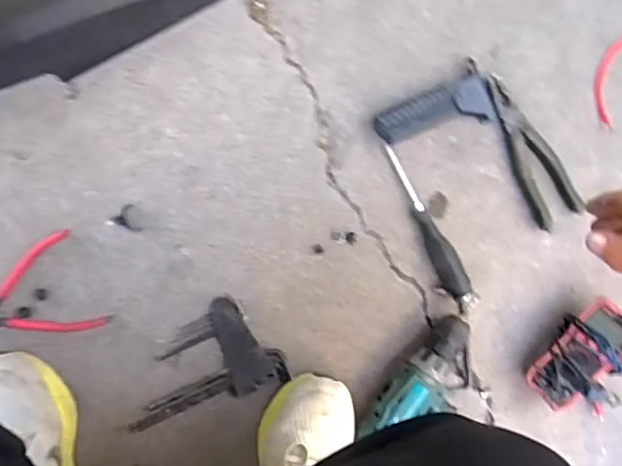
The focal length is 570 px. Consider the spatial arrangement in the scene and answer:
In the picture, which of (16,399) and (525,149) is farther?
(525,149)

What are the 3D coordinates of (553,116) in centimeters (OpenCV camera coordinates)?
(29.1, -13.9, 67.8)

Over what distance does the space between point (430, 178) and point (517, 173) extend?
10.5 cm

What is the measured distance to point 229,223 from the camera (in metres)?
0.648

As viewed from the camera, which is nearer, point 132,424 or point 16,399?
point 16,399

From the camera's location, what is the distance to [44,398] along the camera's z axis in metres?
0.595

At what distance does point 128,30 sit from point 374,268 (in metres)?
0.351

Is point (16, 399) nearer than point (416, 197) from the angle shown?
Yes

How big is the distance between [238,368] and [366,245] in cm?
20.0

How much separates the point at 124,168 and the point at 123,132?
38 millimetres

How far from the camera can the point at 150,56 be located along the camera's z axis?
648 mm

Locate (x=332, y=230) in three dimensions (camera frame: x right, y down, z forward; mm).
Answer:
(26, -2, 655)

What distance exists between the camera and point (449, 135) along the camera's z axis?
2.196 ft

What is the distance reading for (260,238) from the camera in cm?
65.2

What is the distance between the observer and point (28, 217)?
63.3 cm

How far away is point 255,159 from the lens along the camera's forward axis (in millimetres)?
651

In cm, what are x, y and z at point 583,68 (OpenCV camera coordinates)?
(32.7, -19.5, 68.1)

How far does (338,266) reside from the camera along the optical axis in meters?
0.654

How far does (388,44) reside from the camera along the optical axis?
66.3cm

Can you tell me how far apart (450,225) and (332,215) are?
14.2 cm

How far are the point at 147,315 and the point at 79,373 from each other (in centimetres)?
9.5
